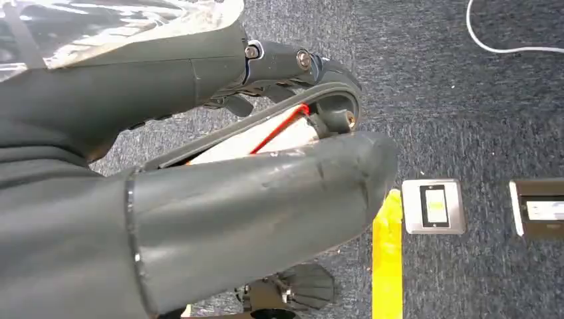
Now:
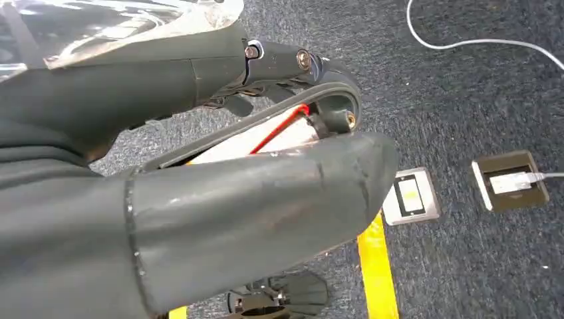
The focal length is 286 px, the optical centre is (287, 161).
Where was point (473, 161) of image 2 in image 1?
[511, 181]
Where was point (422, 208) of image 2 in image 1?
[446, 221]
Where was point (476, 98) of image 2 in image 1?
[528, 113]
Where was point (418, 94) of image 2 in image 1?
[463, 100]
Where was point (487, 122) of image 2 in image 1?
[535, 141]
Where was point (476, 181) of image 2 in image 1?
[511, 202]
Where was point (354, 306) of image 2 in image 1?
[358, 307]
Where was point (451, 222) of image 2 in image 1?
[475, 241]
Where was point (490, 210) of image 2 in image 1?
[520, 236]
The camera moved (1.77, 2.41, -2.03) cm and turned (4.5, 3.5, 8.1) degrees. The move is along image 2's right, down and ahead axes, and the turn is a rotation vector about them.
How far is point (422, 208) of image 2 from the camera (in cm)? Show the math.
Same point in image 1: (446, 221)
Lens distortion: small
Corrected for the turn = (446, 221) rotated by (-4.5, -3.5, -8.1) degrees = (434, 221)
Disparity in y = 221 − 208 = 13 px
Pixels from centre = 221 − 161 = 60 px
Depth = (focal length × move down − pixels from centre × move ahead) ÷ disparity = (286 × 2.41 − 60 × (-2.03)) ÷ 13 = (689.26 − (-121.8)) ÷ 13 = 811.06 ÷ 13 = 62.4 cm
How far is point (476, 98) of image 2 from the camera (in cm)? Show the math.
Same point in image 1: (528, 113)
Lens distortion: small
Corrected for the turn = (528, 113) rotated by (-4.5, -3.5, -8.1) degrees = (490, 107)
Disparity in x = 490 − 476 = 14 px
Pixels from centre = 490 − 287 = 203 px
Depth = (focal length × move right − pixels from centre × move ahead) ÷ disparity = (286 × 1.77 − 203 × (-2.03)) ÷ 14 = (506.22 − (-412.09)) ÷ 14 = 918.31 ÷ 14 = 65.6 cm
